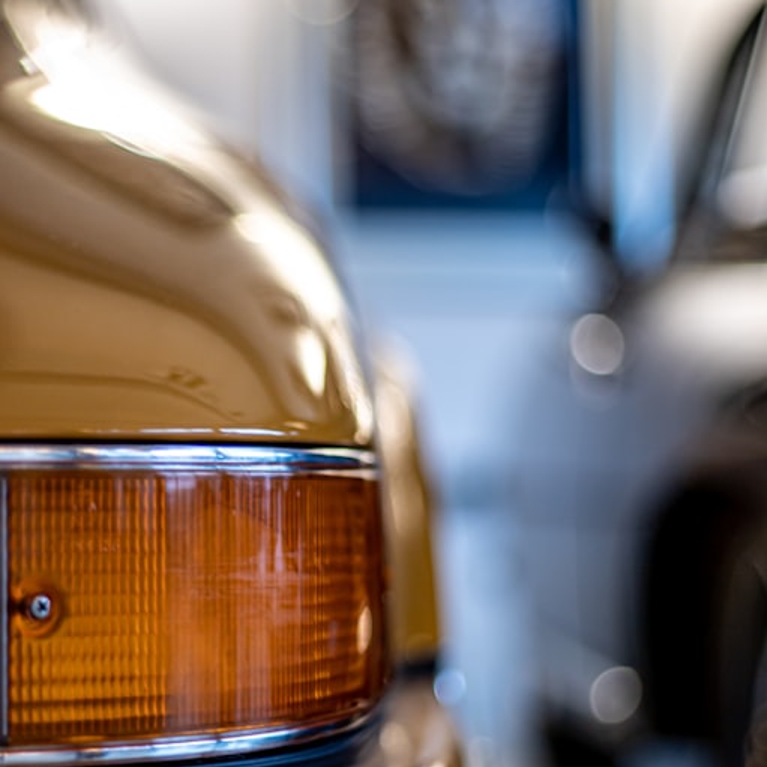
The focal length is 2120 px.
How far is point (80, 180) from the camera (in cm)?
76.7
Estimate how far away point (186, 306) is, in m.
0.741
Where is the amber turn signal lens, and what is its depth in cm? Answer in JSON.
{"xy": [191, 602], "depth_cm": 73.5}
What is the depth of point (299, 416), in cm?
75.3
